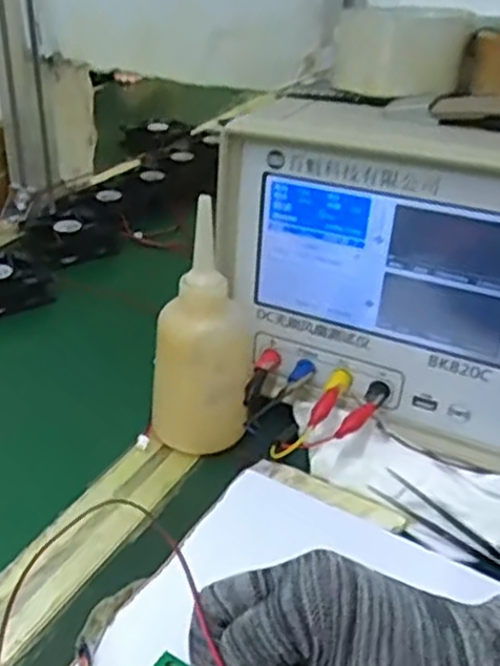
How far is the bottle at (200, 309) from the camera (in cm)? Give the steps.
Opposite edges: (210, 195), (193, 455)
True size ≈ 16.3 cm
Apparent size = √((210 - 193)² + (455 - 195)²) = 261 px
Focal length ≈ 750 px
Distance from the camera = focal length × true size / apparent size = 750 × 16.3 / 261 = 46.8 cm
